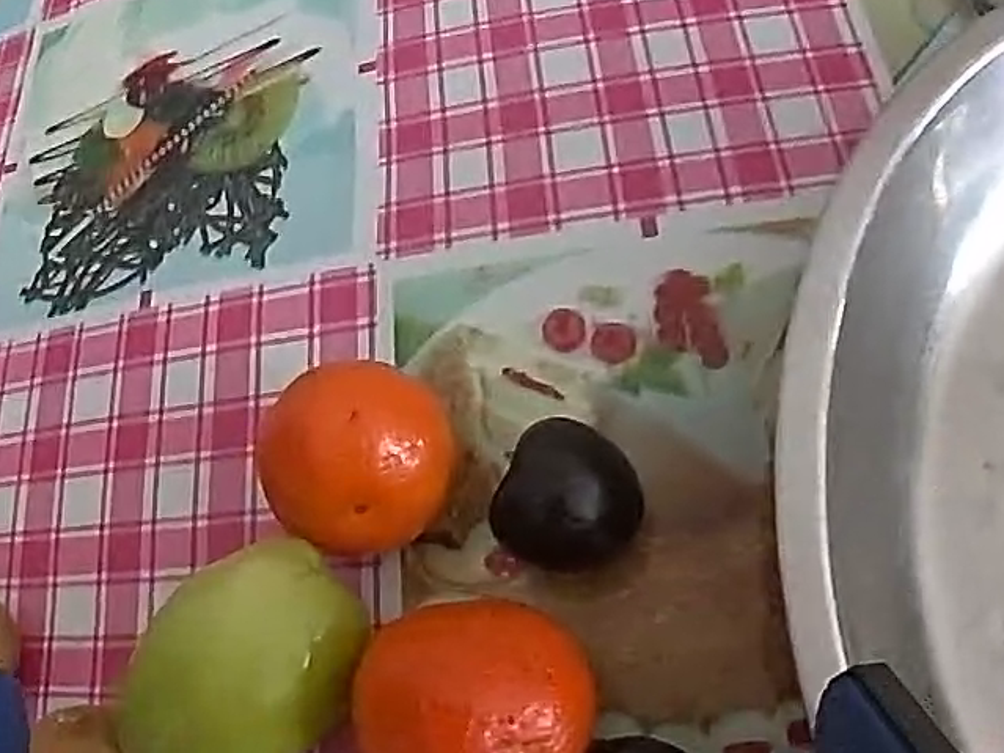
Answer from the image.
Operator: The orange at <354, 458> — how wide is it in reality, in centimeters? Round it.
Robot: 4
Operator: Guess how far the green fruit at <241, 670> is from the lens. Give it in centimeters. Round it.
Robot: 16
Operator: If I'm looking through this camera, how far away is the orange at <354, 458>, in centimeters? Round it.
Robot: 17
